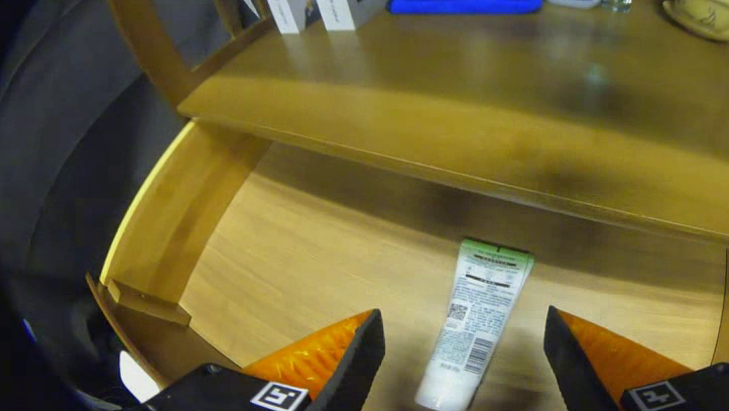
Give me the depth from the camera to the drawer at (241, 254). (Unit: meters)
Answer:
About 0.315m from the camera.
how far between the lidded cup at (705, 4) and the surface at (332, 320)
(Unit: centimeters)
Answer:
45.2cm
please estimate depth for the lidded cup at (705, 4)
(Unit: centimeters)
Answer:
It's roughly 10.7cm from the lens.
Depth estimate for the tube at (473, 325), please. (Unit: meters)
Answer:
The camera is 0.193m from the tube at (473, 325).
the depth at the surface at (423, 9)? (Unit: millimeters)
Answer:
I'd say 237mm.
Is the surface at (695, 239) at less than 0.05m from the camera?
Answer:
no
